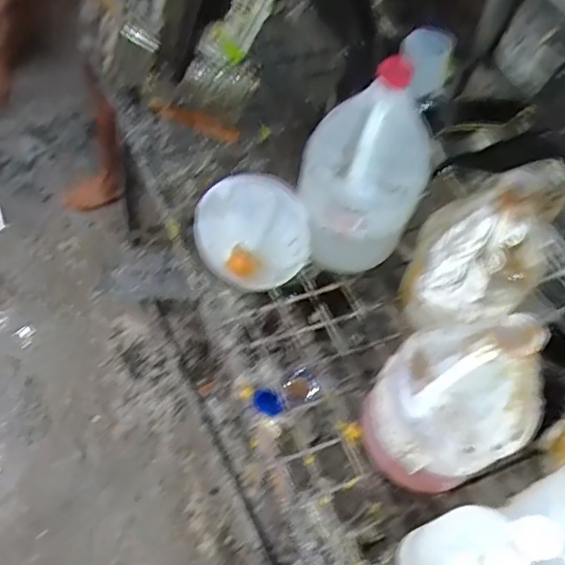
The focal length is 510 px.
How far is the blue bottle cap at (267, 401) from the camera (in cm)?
69.4
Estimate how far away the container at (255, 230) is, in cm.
76.5
